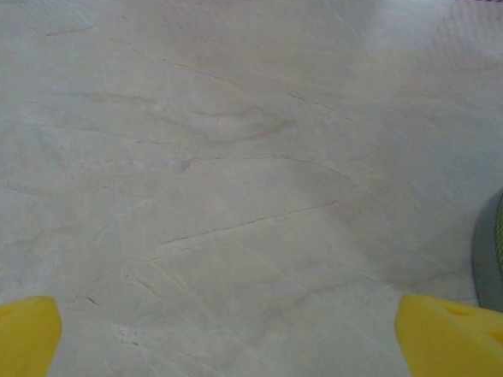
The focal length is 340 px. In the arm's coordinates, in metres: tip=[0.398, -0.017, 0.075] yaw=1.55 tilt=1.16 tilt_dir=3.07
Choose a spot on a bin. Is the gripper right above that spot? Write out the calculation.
Bin: at (490, 255)
Spot straight below the gripper: (213, 363)
Gap right in the picture ≈ 0.135 m
Gap up in the picture ≈ 0.046 m
Picture right, in the arm's axes = (cos(yaw), sin(yaw)) = (cos(1.55), sin(1.55)) = (0.021, 1.000)
Picture up, in the arm's axes = (-sin(yaw), cos(yaw)) = (-1.000, 0.021)
Move = gap right × picture right + gap up × picture up = 0.135 × (0.021, 1.000) + 0.046 × (-1.000, 0.021) = (-0.043, 0.136) m
Target = tip + move = (0.398, -0.017) + (-0.043, 0.136) = (0.355, 0.119) m
Length of the move = √((-0.043)² + 0.136²) = 0.143 m
Lined up (within 0.02 m)? 0.143 ≥ 0.02, so no
